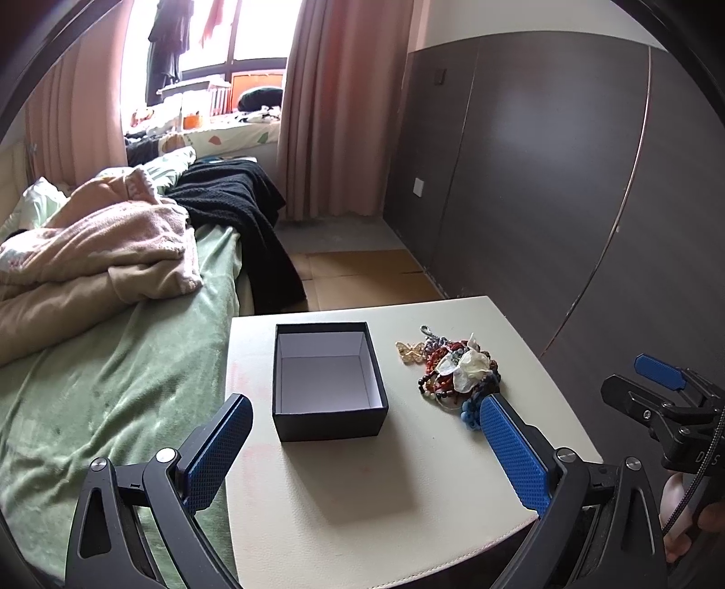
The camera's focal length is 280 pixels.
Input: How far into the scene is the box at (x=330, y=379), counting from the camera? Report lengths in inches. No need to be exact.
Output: 12 in
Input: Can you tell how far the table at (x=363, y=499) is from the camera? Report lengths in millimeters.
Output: 217 mm
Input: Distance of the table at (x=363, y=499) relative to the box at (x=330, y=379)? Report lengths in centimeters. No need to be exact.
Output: 14 cm
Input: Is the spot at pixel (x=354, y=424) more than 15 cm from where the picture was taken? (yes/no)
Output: Yes
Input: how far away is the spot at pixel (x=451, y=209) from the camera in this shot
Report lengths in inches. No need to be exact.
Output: 43 in
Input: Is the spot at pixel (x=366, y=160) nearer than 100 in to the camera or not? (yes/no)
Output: Yes
